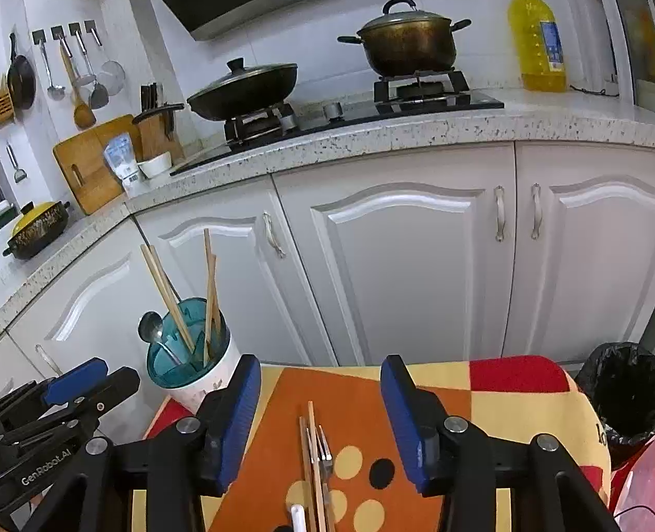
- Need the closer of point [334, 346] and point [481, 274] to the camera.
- It looks like point [481, 274] is nearer.
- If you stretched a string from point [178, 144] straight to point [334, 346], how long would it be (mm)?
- They're about 900 mm apart.
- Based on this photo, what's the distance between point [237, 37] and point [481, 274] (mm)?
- Around 1100 mm, point to point.
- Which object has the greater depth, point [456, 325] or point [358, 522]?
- Point [456, 325] sits farther back.
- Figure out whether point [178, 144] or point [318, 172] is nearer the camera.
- point [318, 172]
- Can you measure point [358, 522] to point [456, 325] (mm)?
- Around 526 mm, point to point.
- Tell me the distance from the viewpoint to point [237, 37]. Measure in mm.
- Roughly 905 mm.
